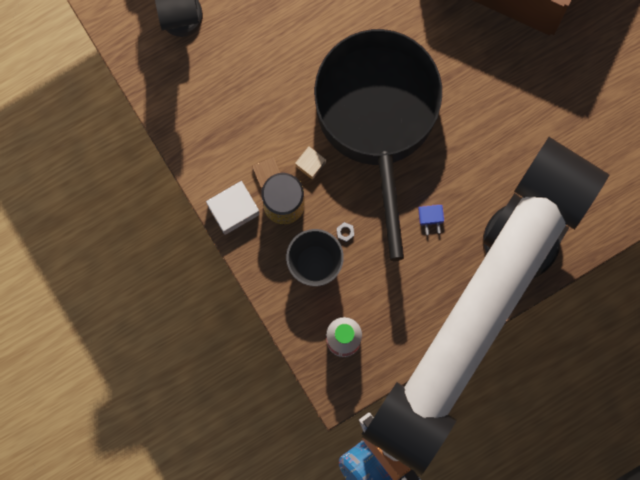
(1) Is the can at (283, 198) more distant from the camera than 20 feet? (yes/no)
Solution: no
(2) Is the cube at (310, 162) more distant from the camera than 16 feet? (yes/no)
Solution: no
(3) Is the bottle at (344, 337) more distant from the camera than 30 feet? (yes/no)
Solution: no
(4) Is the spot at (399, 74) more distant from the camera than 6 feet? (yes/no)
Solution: yes
